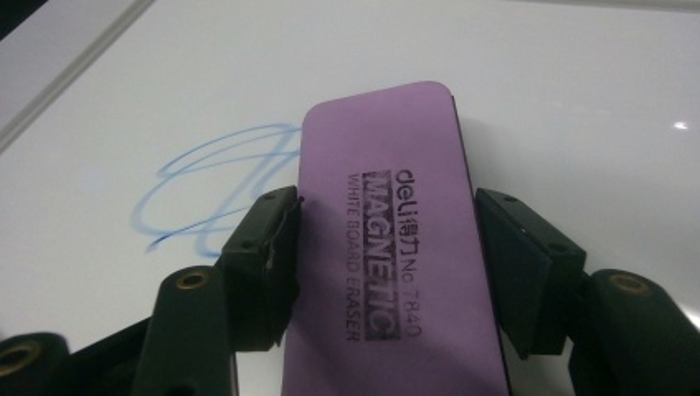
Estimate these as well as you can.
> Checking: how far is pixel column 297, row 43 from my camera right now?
19.0 cm
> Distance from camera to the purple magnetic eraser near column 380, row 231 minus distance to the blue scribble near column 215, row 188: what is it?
-7.3 cm
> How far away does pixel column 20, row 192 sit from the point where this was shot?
19.7 cm
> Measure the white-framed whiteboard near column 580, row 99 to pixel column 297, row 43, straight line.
13.5 cm
